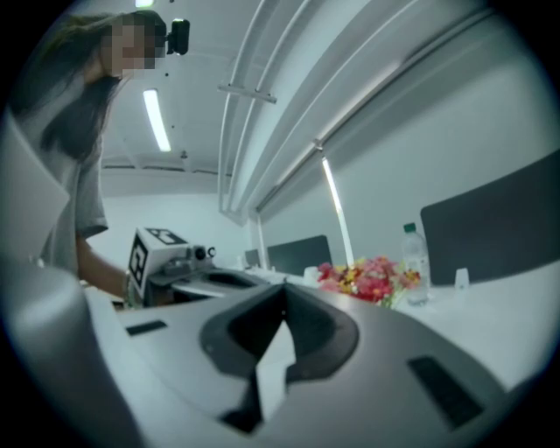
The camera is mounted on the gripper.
(1) Are the camera and pixel (203, 166) more than 140cm apart? Write 1 for yes and 0 for no.
Solution: 1
(2) So how far away from us is pixel (164, 268) in this picture, in centimeters?
Solution: Around 12cm.
(3) Estimate the distance between the camera and pixel (259, 187). (Unit: centimeters)
Solution: Around 179cm.
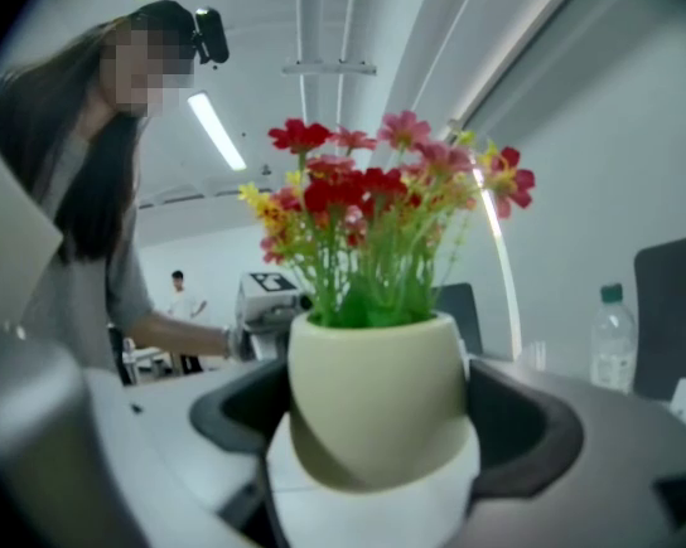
(4) Are the camera and pixel (302, 333) more than 14cm apart? Write 1 for yes and 0 for no.
Solution: 0
(5) So how far away from us is pixel (425, 107) in this picture, in centimeters?
Solution: Around 66cm.
(6) Estimate the distance between the camera and pixel (241, 144). (Unit: centimeters)
Solution: Around 225cm.
